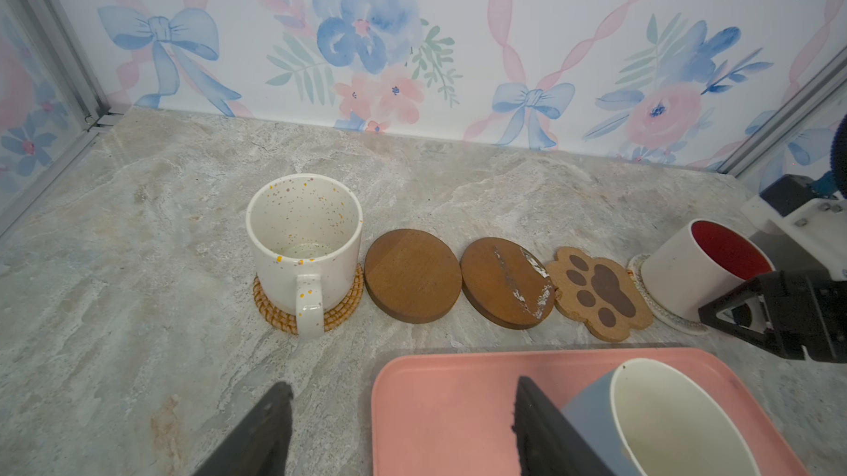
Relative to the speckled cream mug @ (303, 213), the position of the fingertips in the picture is lower.
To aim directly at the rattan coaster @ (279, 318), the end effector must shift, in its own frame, down.
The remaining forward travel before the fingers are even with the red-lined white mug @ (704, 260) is 20.7 centimeters.
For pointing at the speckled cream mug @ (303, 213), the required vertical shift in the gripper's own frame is down.
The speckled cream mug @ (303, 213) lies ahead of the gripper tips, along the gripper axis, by 20.5 centimeters.
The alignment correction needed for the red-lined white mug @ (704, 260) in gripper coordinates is 31.8 centimeters right and 9.7 centimeters down.
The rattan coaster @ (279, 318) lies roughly 22.3 centimeters from the fingertips.
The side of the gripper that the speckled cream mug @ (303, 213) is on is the left.
